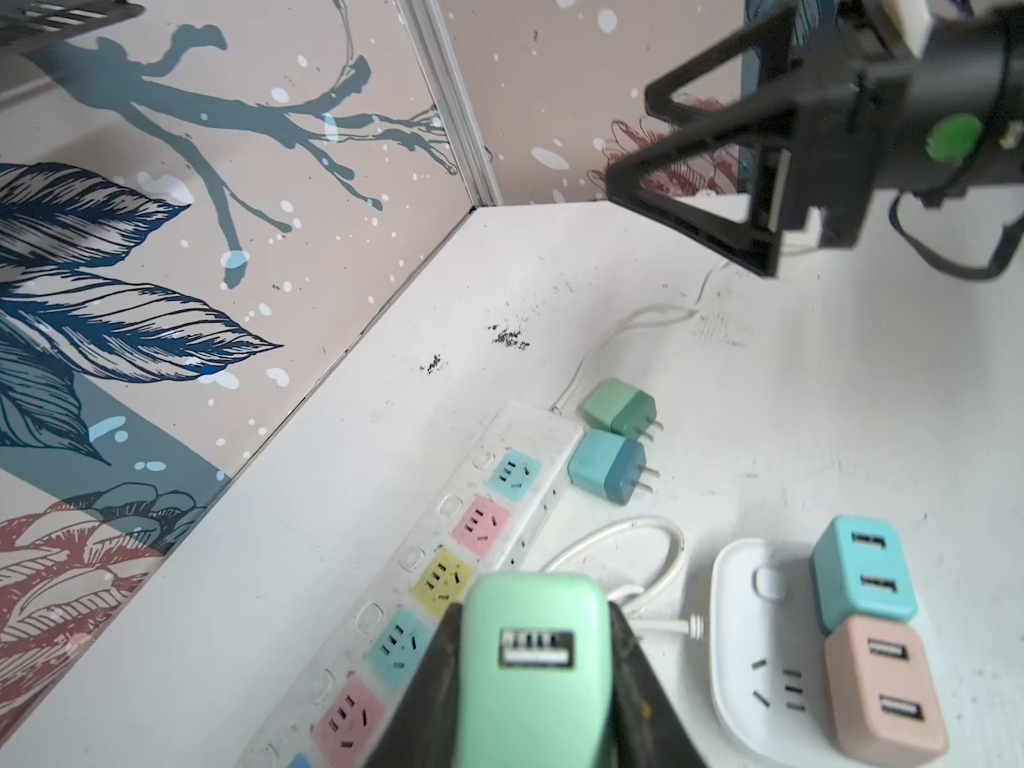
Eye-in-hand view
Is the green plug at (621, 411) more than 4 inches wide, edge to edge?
Nope

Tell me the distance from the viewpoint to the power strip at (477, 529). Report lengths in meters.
0.308 meters

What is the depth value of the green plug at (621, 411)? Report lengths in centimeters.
34.2 centimeters

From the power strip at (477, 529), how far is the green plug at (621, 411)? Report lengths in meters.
0.138 meters

